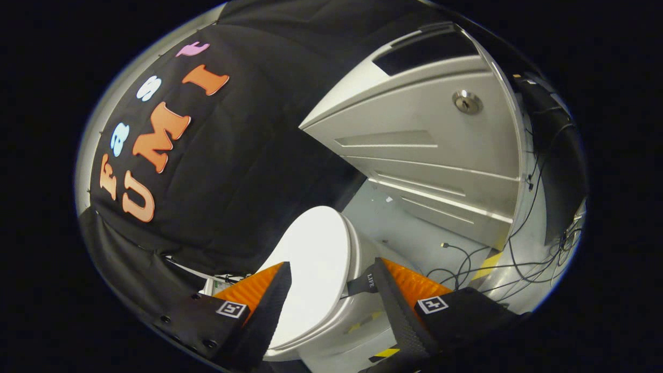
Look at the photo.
Query: Say the depth of the spot at pixel 267,105.
Result: The spot at pixel 267,105 sits 74.2 centimetres from the camera.
Query: Between the pale floor at 413,230 and the spot at pixel 445,225, which is further from where the shot was taken?
Result: Of the two, the spot at pixel 445,225 and the pale floor at 413,230, the farther is the pale floor at 413,230.
Query: Is the spot at pixel 275,227 less than 60 centimetres away from where the picture was taken? Answer yes or no.
Result: no
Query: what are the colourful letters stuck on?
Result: the black fabric
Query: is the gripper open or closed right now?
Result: open
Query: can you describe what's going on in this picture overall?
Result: it's a fisheye view from a gripper with two orange and black fingers, looking down at a rounded white surface. a pale metal cabinet-like object with a round lock sits to the right, with loose black cables by it. black fabric hangs behind, with colourful letters on the left.
